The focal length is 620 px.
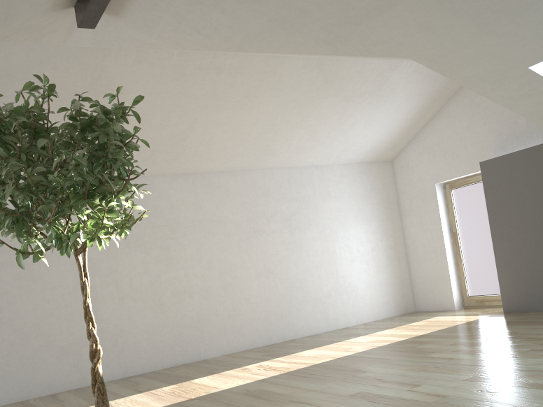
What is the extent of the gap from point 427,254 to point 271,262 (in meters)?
2.85

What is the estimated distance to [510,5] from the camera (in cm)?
458

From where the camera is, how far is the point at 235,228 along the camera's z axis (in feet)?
31.6

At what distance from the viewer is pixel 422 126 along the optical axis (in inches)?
415

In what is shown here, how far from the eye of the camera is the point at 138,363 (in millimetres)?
8553

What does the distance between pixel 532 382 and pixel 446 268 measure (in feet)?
19.3

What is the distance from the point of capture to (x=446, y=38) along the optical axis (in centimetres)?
510

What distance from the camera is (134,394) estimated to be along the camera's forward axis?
692cm

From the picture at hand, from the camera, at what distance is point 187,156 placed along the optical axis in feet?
29.5

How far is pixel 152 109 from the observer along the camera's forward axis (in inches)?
307

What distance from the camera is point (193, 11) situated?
17.8ft

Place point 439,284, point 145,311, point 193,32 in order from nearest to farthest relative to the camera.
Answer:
1. point 193,32
2. point 145,311
3. point 439,284

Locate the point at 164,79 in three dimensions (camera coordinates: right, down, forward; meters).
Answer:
(-1.24, -1.42, 7.39)

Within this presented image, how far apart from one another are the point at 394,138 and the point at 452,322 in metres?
3.42

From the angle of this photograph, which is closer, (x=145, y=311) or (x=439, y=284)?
(x=145, y=311)

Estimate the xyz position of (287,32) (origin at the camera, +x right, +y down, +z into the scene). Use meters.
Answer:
(0.14, -1.45, 5.46)

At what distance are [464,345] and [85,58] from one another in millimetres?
5053

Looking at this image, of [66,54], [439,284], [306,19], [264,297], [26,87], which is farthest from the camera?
[439,284]

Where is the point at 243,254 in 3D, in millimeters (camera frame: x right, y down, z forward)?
(-428, 788, 9606)

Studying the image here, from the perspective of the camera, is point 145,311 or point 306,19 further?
point 145,311

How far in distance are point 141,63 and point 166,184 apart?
2.50m

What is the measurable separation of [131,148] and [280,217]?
755 centimetres

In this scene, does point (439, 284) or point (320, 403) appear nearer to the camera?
point (320, 403)
